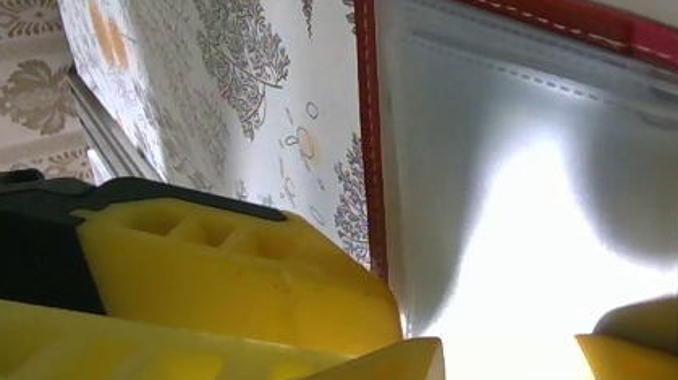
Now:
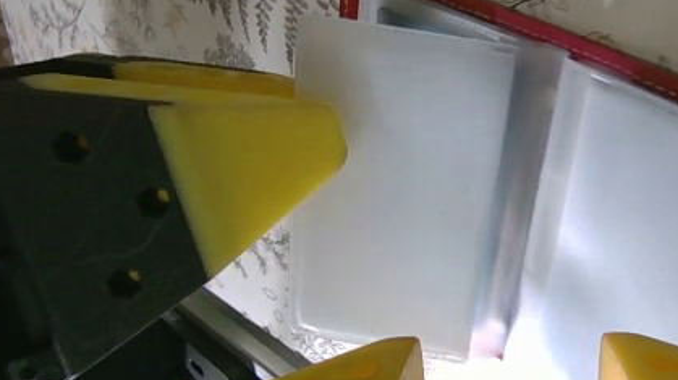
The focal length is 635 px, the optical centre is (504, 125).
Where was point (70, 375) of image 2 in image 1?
moved
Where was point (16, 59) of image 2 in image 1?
out of view
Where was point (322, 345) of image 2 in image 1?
out of view
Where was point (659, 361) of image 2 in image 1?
on the gripper
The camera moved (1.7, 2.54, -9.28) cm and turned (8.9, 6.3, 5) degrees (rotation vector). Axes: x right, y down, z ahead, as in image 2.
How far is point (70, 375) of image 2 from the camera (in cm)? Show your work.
Match in image 1: it moved, so can't triangulate
Depth ~ 12.4 cm
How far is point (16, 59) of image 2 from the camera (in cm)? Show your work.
Match in image 1: out of view, so can't triangulate
Depth ~ 49.7 cm
